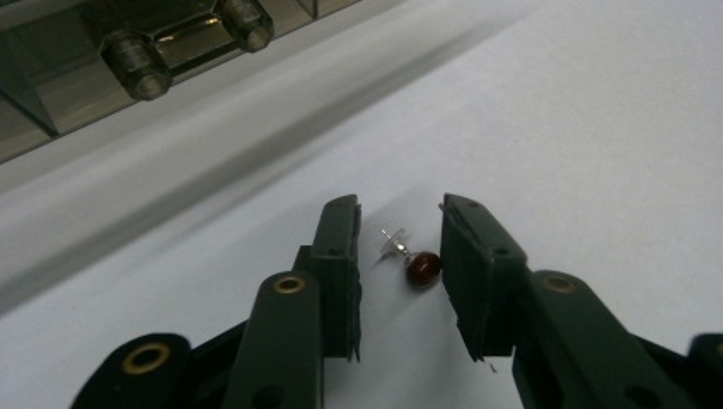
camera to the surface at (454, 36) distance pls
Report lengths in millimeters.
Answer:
156 mm
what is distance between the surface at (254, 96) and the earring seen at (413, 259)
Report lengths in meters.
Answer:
0.083 m
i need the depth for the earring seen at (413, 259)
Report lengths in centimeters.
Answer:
10.7 cm
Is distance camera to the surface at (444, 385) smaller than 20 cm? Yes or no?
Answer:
Yes
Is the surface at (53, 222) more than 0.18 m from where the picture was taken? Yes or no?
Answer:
No
